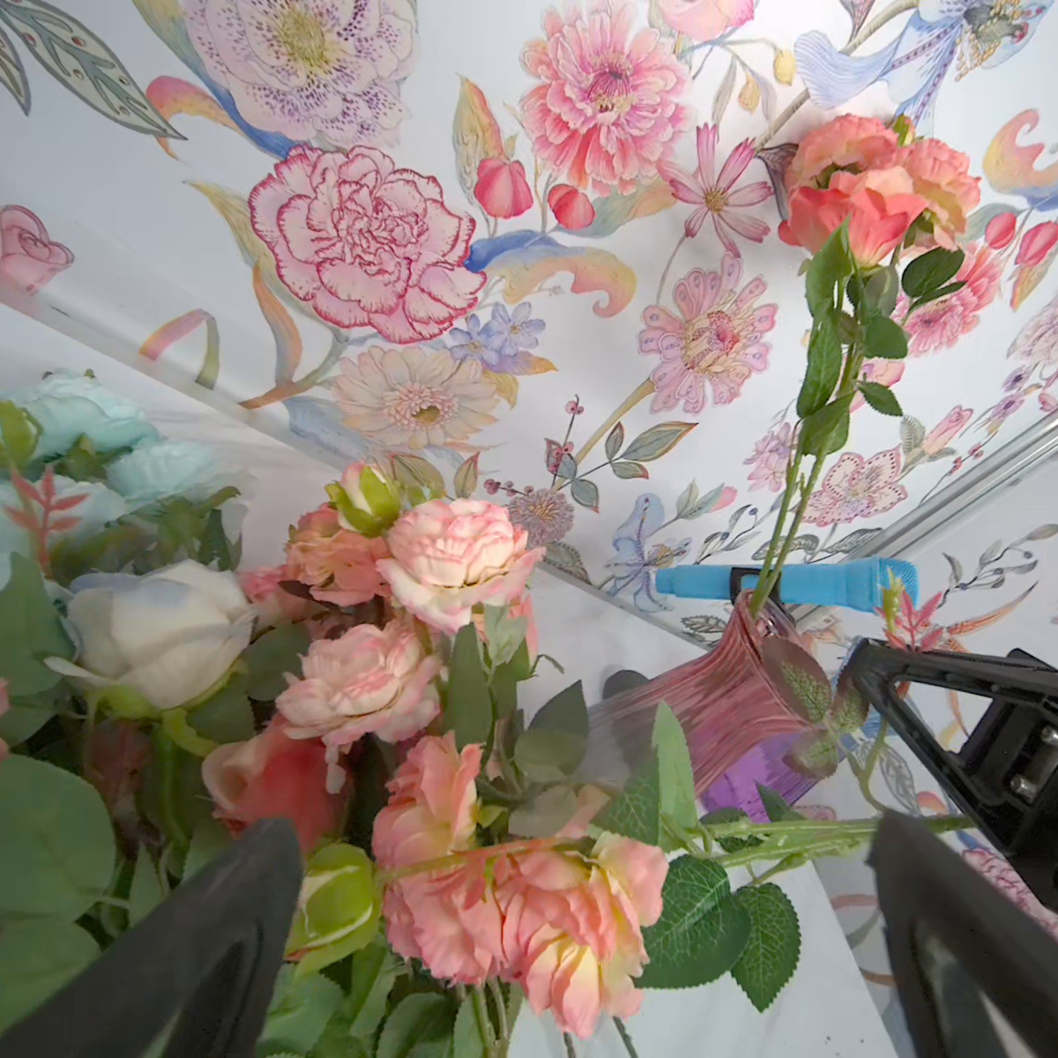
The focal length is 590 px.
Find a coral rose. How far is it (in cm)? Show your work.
Position in the image: (464, 560)
Endpoints: (403, 606), (507, 514)
Apparent size = √((507 − 403)² + (606 − 514)²) = 139 px
Physical size ≈ 6.4 cm
Depth = focal length × physical size ÷ apparent size = 590 × 6.4 ÷ 139 = 27.2 cm
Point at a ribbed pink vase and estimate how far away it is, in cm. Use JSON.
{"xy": [728, 707], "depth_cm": 37.3}
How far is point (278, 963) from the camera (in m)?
0.090
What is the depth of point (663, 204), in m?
0.468
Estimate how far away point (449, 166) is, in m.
0.412
